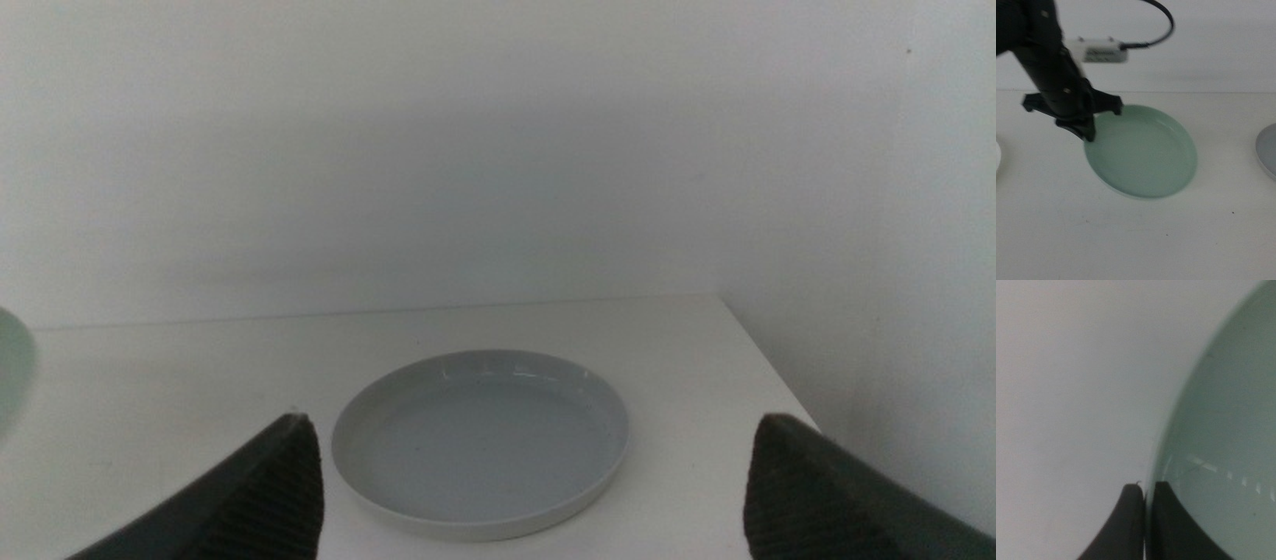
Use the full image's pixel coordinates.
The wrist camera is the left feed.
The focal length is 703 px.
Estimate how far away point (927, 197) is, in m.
0.570
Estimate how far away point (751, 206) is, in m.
0.639
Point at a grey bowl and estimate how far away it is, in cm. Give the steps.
Position in the image: (485, 441)
Endpoints: (332, 445), (628, 445)
Size in the image = 628 - 332 = 296 px
Real size: about 18.0 cm
Depth = focal length * real size / size in the image = 703 * 18.0 / 296 = 42.8 cm
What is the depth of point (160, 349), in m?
0.608
